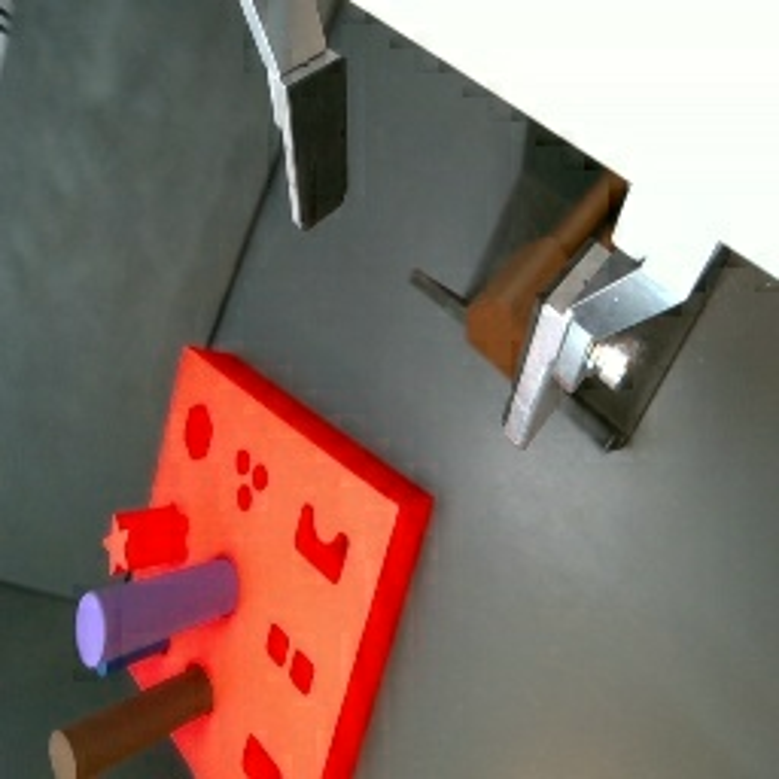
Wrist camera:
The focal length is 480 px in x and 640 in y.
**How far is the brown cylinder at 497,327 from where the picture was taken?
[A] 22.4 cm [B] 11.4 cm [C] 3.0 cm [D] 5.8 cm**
[A] 22.4 cm

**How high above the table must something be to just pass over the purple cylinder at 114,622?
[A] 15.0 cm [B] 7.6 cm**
[A] 15.0 cm

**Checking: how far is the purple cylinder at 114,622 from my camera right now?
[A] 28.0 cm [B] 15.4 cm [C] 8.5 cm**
[A] 28.0 cm

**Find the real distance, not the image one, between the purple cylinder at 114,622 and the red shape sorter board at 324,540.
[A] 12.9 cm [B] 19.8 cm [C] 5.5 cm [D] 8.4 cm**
[A] 12.9 cm

